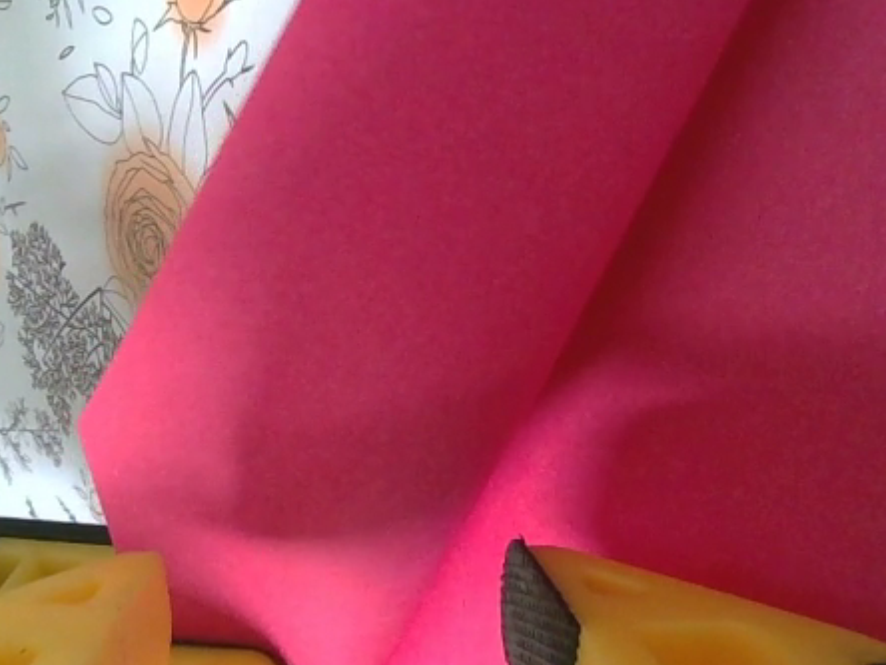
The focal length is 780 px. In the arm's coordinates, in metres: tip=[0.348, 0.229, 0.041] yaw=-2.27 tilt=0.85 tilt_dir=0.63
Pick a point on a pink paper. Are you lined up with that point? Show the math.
Pink paper: at (745, 428)
Where the gripper would land if lowered straight down: (372, 565)
Offset right in the image ≈ 0.034 m
Offset up in the image ≈ 0.022 m
Image right, in the arm's axes = (cos(yaw), sin(yaw)) = (cos(-2.27), sin(-2.27)) = (-0.644, -0.765)
Image up, in the arm's axes = (-sin(yaw), cos(yaw)) = (0.765, -0.644)
Move = offset right × image right + offset up × image up = 0.034 × (-0.644, -0.765) + 0.022 × (0.765, -0.644) = (-0.005, -0.040) m
Goal = tip + move = (0.348, 0.229) + (-0.005, -0.040) = (0.343, 0.189) m
Distance to move = √((-0.005)² + (-0.040)²) = 0.040 m
Lined up (within 0.02 m)? 0.040 ≥ 0.02, so no
